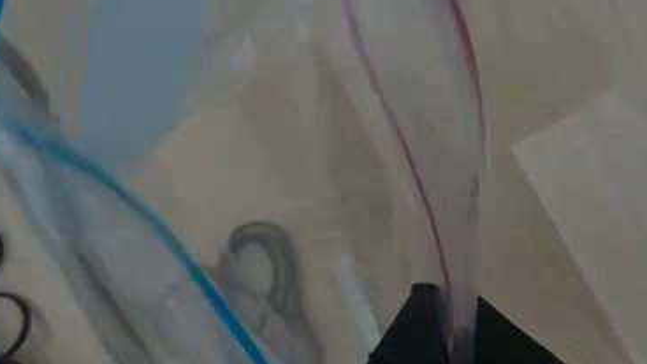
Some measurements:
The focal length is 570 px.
> Compute the depth of the spot at [577, 336] in camera coordinates. Give it in cm. No need to be exact.
From where the picture was taken, the spot at [577, 336] is about 18 cm away.
> What's the depth of the spot at [484, 240] in this frame (cm)? No need to be exact.
Along the camera's viewing axis, the spot at [484, 240] is 20 cm out.
> Which is the far one, the spot at [203, 99] or the spot at [521, 32]?
Depth comparison of the spot at [203, 99] and the spot at [521, 32]: the farther is the spot at [203, 99].
> From where the camera is, is the spot at [596, 333] the more distant one compared to the spot at [289, 104]?
No.
